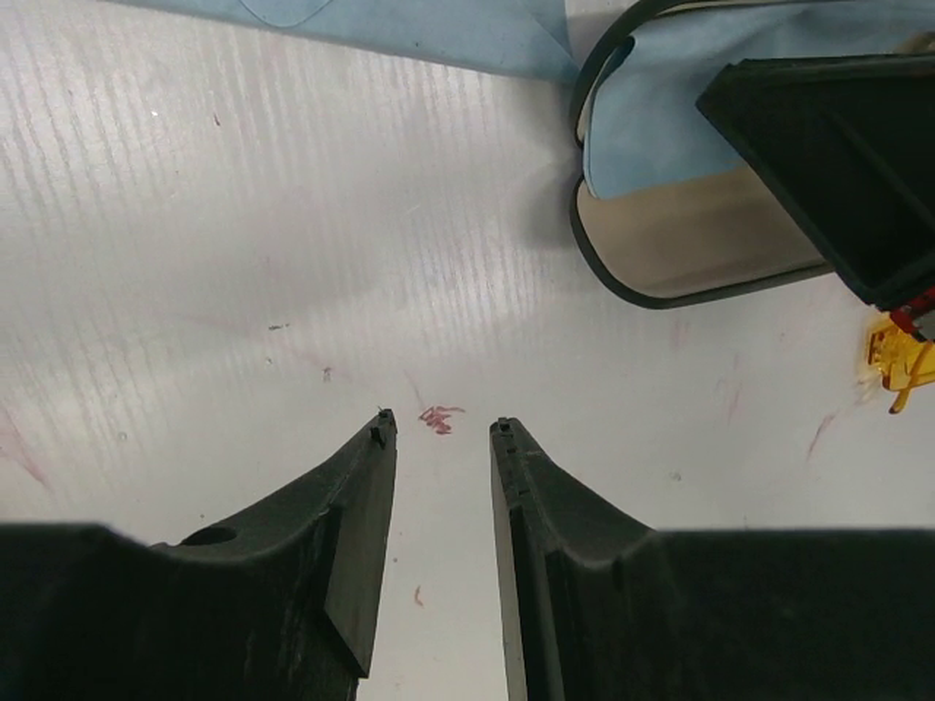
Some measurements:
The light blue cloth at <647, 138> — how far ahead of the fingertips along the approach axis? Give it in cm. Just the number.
10.7
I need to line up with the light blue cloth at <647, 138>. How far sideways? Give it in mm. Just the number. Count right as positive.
+69
